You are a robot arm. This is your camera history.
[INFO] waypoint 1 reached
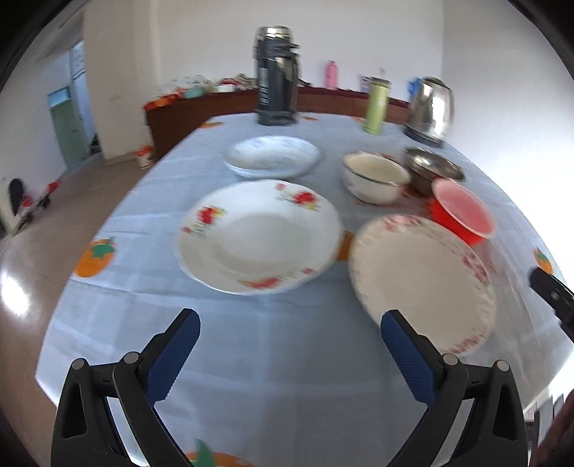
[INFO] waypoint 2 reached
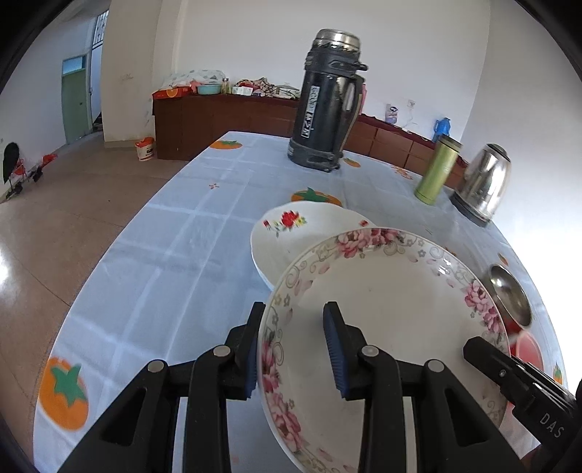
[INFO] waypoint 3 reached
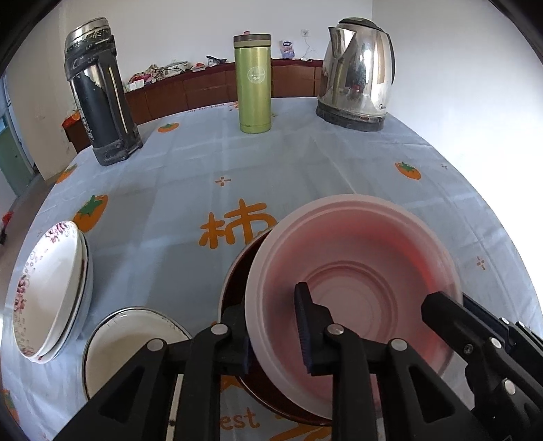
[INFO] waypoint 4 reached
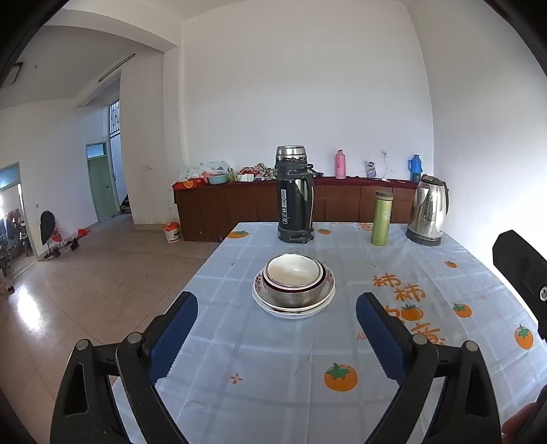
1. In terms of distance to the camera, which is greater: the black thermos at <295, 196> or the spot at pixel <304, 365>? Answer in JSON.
{"estimate": "black thermos at <295, 196>"}
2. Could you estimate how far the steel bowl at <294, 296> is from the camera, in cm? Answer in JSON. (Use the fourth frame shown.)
{"estimate_cm": 36.3}
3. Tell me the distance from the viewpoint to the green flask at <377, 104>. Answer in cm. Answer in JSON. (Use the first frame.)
{"estimate_cm": 51.7}
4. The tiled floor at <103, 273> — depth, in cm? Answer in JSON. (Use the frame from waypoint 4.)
{"estimate_cm": 206.2}
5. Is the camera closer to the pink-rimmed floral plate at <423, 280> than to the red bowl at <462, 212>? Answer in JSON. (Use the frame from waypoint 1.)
{"estimate": true}
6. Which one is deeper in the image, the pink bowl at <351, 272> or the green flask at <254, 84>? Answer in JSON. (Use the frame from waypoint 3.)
{"estimate": "green flask"}
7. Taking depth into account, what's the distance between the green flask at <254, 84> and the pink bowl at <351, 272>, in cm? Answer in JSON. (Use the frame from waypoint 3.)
{"estimate_cm": 31.8}
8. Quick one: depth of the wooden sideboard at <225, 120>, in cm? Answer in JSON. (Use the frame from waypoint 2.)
{"estimate_cm": 191.6}
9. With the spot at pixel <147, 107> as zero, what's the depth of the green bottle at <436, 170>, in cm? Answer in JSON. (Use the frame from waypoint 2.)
{"estimate_cm": -162.7}
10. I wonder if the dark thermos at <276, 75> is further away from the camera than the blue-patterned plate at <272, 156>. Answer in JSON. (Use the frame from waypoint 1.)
{"estimate": true}
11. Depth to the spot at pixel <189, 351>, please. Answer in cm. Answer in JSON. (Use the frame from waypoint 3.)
{"estimate_cm": 6.5}
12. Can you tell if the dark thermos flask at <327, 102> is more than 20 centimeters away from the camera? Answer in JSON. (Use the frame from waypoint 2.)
{"estimate": true}
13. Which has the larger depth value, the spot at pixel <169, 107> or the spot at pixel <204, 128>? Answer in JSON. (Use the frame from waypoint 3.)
{"estimate": "spot at pixel <169, 107>"}
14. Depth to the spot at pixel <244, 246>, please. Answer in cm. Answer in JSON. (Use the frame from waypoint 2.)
{"estimate_cm": 27.5}
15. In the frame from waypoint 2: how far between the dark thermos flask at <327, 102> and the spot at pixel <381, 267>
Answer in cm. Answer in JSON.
{"estimate_cm": 39.3}
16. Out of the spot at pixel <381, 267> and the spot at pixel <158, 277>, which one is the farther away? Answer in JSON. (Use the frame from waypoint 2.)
{"estimate": "spot at pixel <158, 277>"}
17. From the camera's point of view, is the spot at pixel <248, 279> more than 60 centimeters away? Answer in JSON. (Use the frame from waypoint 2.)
{"estimate": false}
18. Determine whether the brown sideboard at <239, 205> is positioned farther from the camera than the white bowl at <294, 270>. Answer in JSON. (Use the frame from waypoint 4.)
{"estimate": true}
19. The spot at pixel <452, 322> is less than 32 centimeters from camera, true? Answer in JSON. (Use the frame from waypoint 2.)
{"estimate": true}
